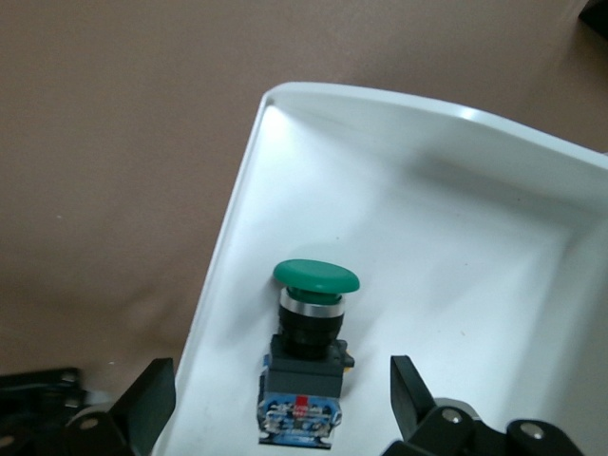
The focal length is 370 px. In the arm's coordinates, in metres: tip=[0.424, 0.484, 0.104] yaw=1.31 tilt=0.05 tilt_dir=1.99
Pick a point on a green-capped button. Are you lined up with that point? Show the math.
Green-capped button: at (306, 356)
Going straight down, the gripper lands at: (281, 363)
Error right in the image ≈ 0.010 m
Error up in the image ≈ 0.004 m
Image right, in the arm's axes = (cos(yaw), sin(yaw)) = (cos(1.31), sin(1.31)) = (0.258, 0.966)
Image up, in the arm's axes = (-sin(yaw), cos(yaw)) = (-0.966, 0.258)
Move = error right × image right + error up × image up = 0.010 × (0.258, 0.966) + 0.004 × (-0.966, 0.258) = (-0.001, 0.011) m
Target = tip + move = (0.424, 0.484) + (-0.001, 0.011) = (0.423, 0.495) m
Length of the move = √((-0.001)² + 0.011²) = 0.011 m
Lined up (within 0.02 m)? 0.011 < 0.02, so yes
